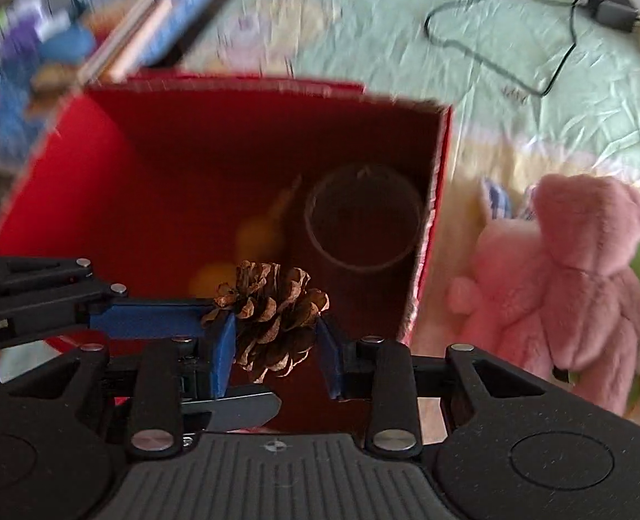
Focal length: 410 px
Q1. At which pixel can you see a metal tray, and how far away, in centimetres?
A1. I don't see the metal tray anywhere in the frame.

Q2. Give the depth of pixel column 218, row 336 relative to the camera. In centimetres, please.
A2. 10.7 centimetres

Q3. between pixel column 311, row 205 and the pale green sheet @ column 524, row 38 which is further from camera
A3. The pale green sheet @ column 524, row 38

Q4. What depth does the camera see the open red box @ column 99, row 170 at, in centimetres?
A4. 32.5 centimetres

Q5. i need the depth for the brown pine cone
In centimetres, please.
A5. 12.8 centimetres

